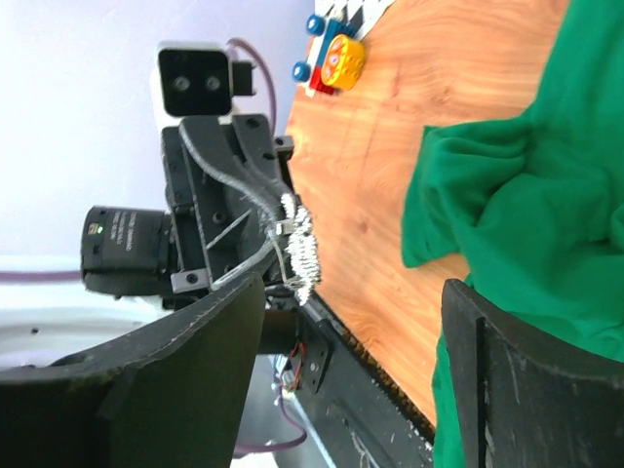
Does the end effector need a leftward or rightward shift to align with the garment @ [604, 199]?
Answer:
right
